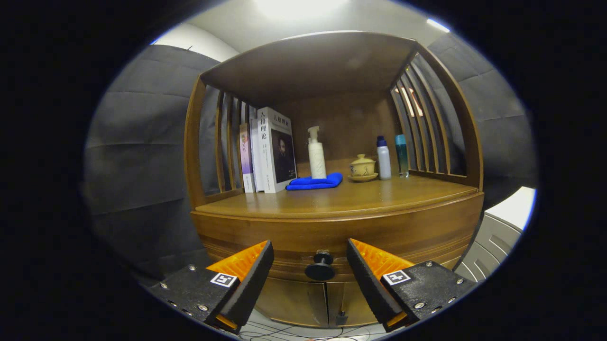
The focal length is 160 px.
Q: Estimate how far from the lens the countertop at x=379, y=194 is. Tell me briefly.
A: About 10.1 inches.
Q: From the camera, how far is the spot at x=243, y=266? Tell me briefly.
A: Roughly 3.6 inches from the viewpoint.
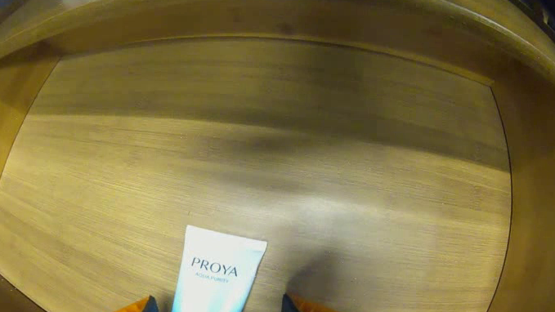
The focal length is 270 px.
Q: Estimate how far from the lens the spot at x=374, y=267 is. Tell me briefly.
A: About 5.7 inches.
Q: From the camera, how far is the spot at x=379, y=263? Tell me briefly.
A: Roughly 5.7 inches from the viewpoint.
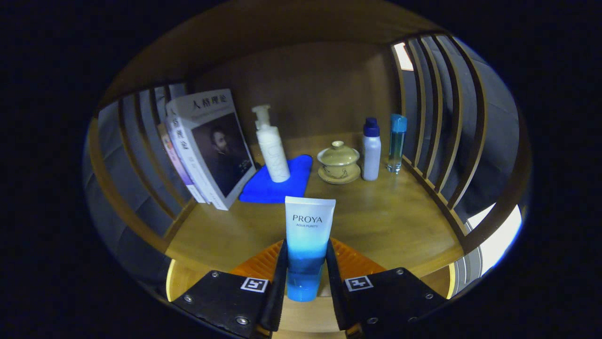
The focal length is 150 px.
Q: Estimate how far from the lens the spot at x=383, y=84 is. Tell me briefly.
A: About 10.7 inches.
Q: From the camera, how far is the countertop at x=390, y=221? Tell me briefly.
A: Roughly 8.2 inches from the viewpoint.
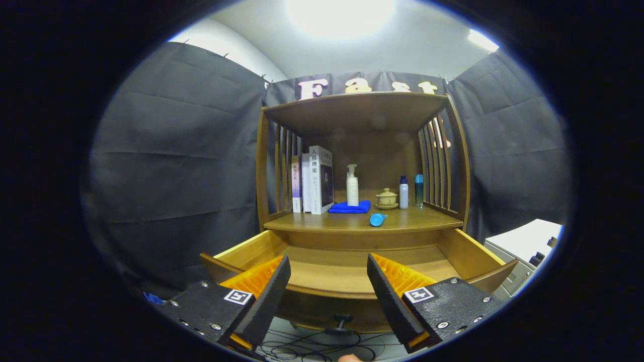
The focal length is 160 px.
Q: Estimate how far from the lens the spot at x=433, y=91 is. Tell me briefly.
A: About 41.3 inches.
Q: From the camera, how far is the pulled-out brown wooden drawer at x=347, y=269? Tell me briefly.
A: Roughly 14.1 inches from the viewpoint.
